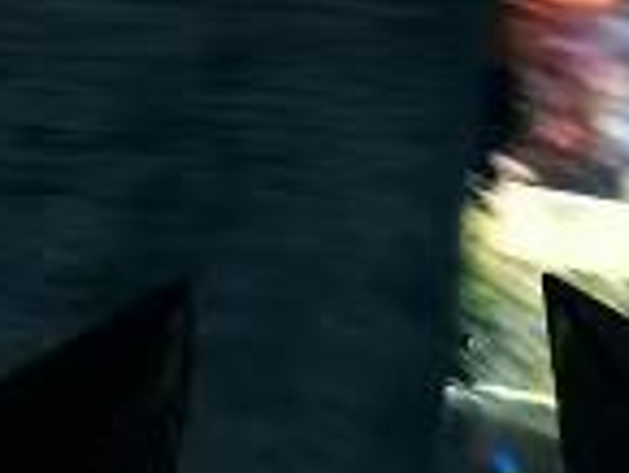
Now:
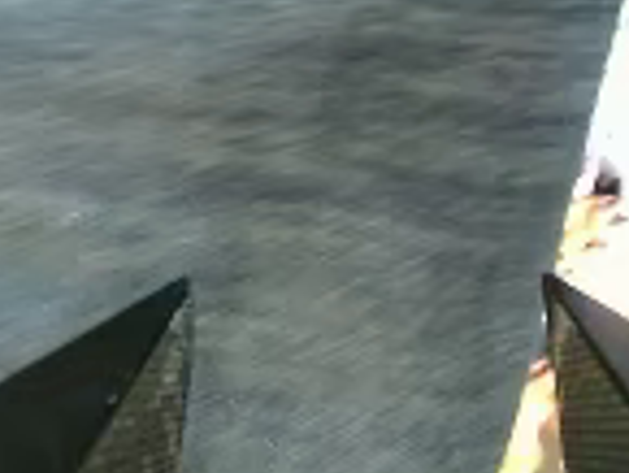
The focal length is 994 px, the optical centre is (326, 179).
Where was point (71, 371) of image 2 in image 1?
on the gripper
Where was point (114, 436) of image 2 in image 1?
on the gripper
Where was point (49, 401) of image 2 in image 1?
on the gripper
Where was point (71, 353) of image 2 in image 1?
on the gripper
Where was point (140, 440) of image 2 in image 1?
on the gripper
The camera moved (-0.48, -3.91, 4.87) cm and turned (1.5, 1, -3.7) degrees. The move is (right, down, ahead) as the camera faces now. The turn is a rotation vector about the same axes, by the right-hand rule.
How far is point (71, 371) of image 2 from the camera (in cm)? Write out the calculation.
In image 1: it moves with the camera, so can't triangulate
Depth ≈ 12.7 cm
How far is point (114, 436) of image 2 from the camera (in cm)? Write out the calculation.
In image 1: it moves with the camera, so can't triangulate
Depth ≈ 12.6 cm
